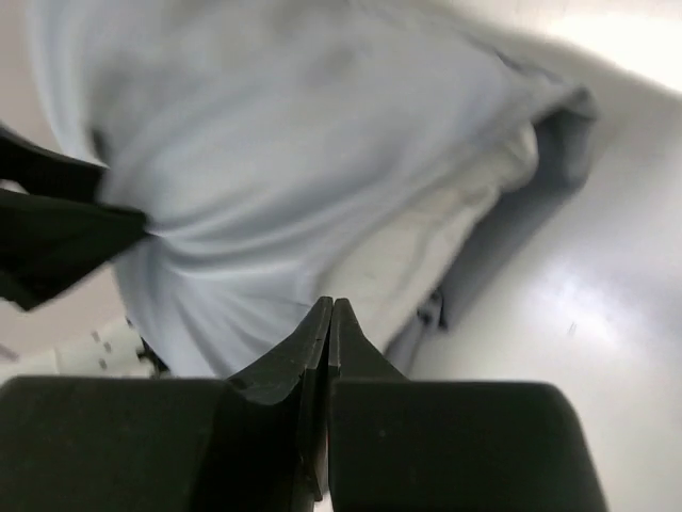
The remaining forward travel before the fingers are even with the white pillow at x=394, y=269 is 6.1 cm.
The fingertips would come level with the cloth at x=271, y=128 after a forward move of 14.0 cm.
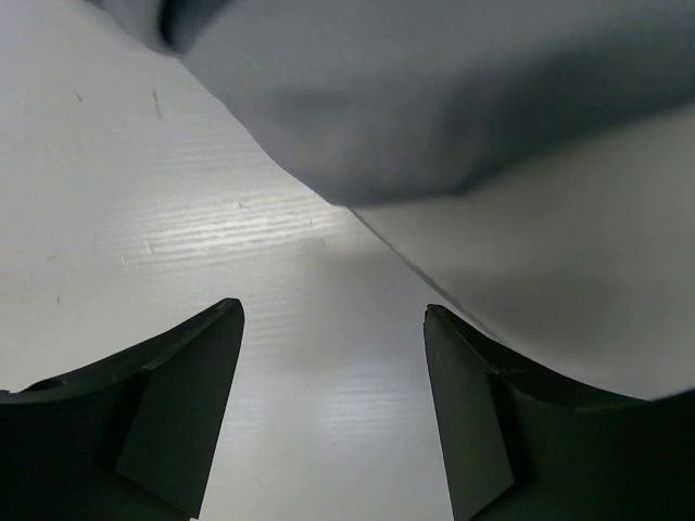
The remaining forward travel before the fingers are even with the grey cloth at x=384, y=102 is 12.8 cm.
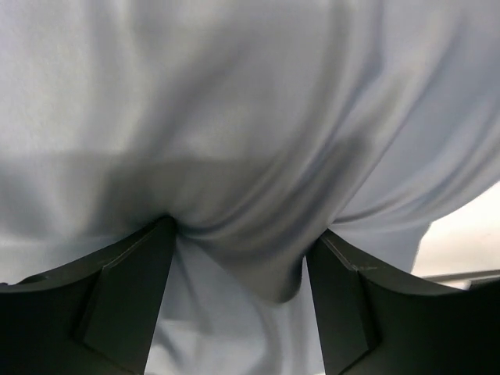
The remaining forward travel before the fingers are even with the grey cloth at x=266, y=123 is 1.6 cm.
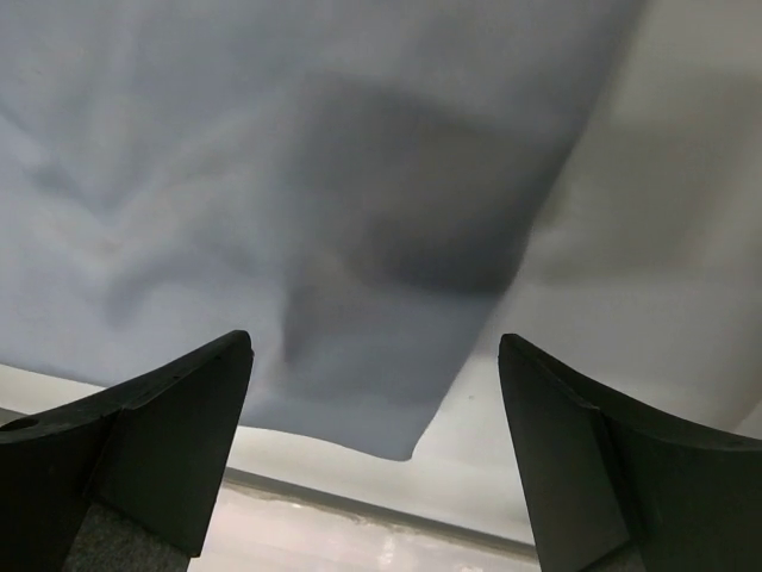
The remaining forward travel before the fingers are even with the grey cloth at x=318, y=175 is 3.4 cm.
